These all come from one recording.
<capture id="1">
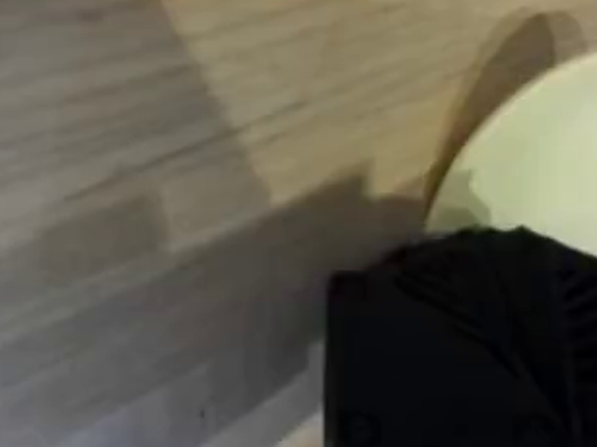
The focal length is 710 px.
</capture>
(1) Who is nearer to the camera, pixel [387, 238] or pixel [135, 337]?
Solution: pixel [135, 337]
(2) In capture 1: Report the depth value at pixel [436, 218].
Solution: 0.190 metres
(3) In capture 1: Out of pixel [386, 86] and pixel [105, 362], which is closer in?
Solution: pixel [105, 362]
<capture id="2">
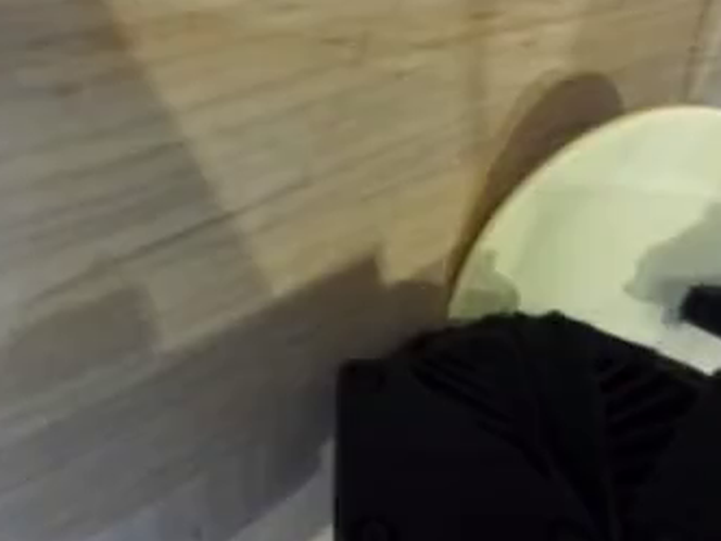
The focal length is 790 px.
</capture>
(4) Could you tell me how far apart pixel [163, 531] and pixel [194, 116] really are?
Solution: 0.076 metres
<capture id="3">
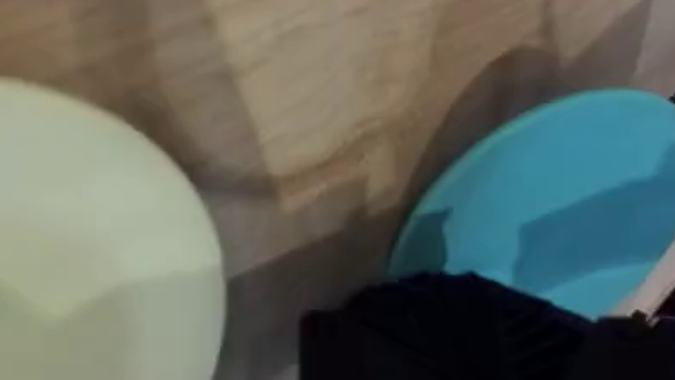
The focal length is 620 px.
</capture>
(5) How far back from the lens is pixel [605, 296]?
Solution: 0.223 metres
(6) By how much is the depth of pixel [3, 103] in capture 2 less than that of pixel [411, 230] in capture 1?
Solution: 0.085 metres
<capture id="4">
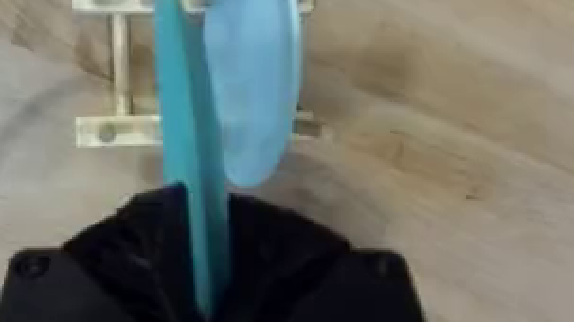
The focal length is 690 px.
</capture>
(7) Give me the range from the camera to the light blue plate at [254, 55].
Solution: 0.304 metres
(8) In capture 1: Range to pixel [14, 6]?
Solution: 0.093 metres
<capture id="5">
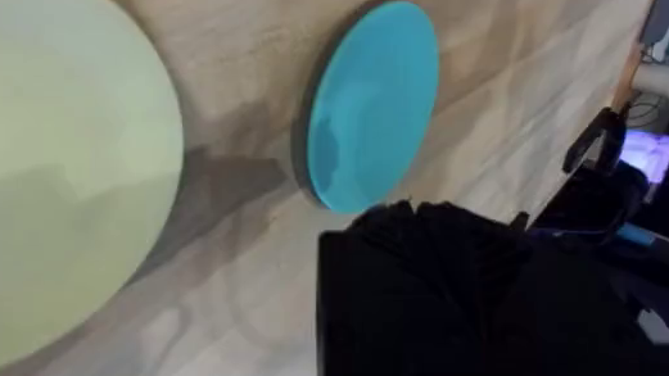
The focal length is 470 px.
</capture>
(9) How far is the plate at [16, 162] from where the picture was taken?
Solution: 0.122 metres
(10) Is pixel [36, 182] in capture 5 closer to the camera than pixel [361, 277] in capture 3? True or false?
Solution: true
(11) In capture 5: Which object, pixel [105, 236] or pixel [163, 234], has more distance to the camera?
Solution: pixel [163, 234]
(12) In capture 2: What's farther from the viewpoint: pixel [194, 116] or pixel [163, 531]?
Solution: pixel [163, 531]
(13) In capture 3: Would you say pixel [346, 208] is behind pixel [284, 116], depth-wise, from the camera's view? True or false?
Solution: true
